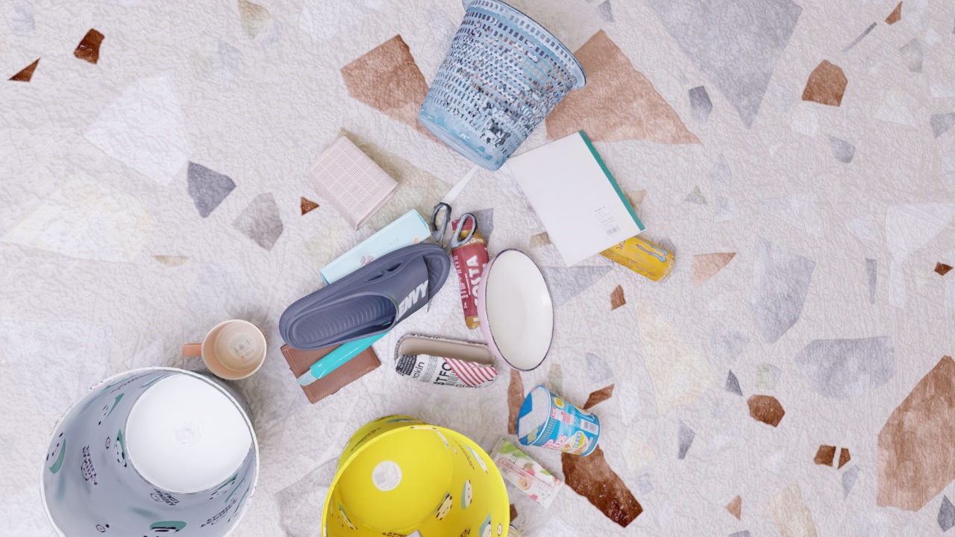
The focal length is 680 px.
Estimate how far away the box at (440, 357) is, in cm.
107.7
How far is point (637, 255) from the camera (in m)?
1.12
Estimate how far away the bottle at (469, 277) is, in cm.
108.9
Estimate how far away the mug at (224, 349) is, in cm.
97.4
